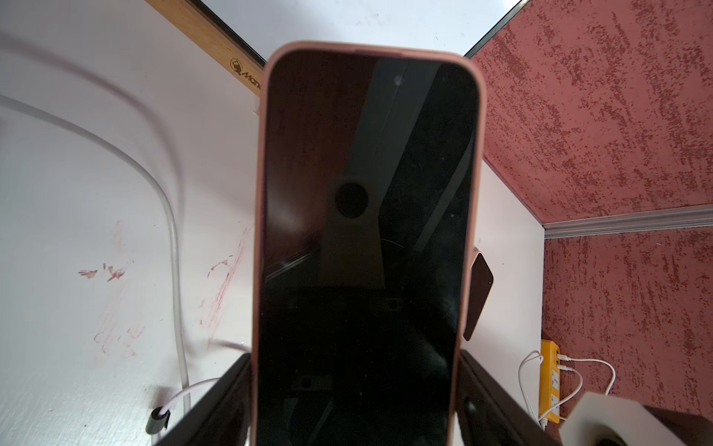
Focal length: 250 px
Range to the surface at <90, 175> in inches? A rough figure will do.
8 inches
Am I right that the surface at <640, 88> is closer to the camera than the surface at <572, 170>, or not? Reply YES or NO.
YES
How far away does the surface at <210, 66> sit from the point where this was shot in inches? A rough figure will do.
10 inches
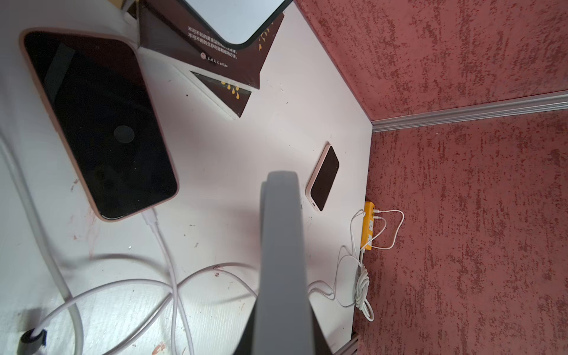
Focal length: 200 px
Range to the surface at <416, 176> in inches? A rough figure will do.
28 inches
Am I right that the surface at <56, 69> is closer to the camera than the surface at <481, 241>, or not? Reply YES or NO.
YES
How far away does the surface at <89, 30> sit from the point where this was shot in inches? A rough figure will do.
7 inches
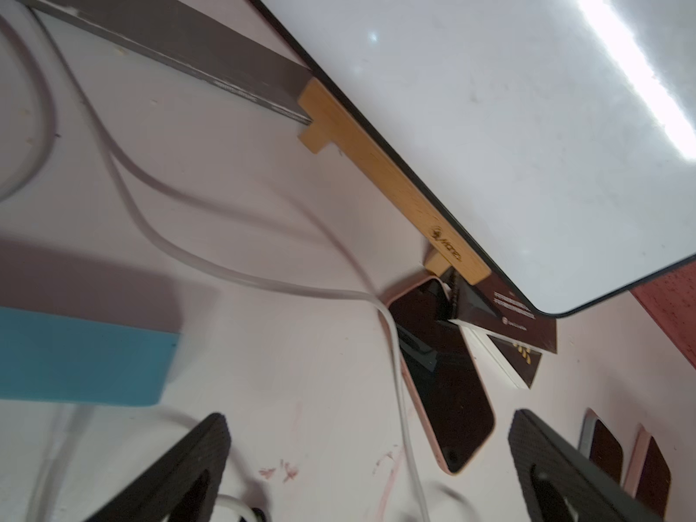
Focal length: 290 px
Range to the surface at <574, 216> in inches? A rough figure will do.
8 inches
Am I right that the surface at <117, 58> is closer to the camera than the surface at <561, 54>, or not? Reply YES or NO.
NO
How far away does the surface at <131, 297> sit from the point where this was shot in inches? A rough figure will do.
7 inches
